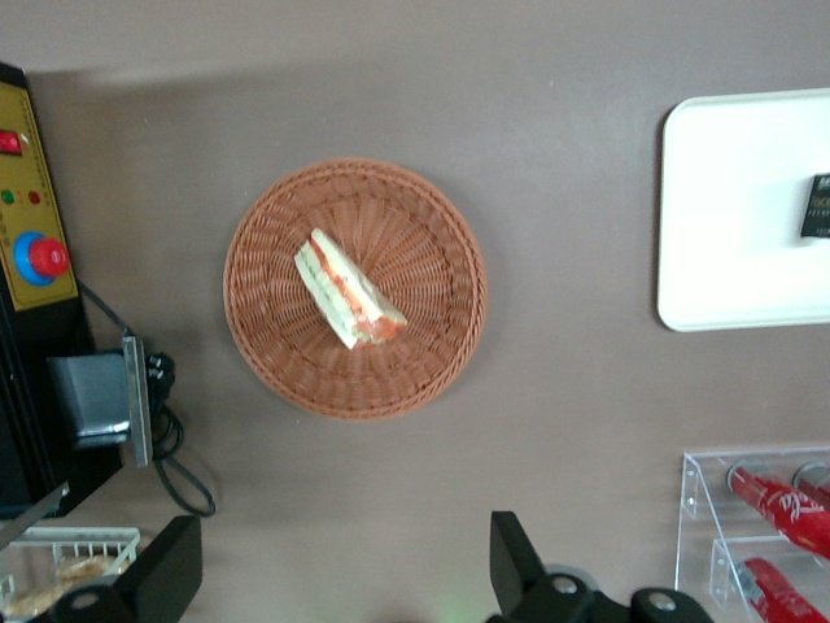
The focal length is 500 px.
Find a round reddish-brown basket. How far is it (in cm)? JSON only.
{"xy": [274, 338], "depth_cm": 60.1}
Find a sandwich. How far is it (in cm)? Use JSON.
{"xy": [348, 292], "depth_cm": 51.5}
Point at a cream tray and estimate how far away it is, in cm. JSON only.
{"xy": [726, 221], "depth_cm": 58.8}
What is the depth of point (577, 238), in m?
0.596
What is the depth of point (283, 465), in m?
0.662
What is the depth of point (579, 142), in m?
0.573
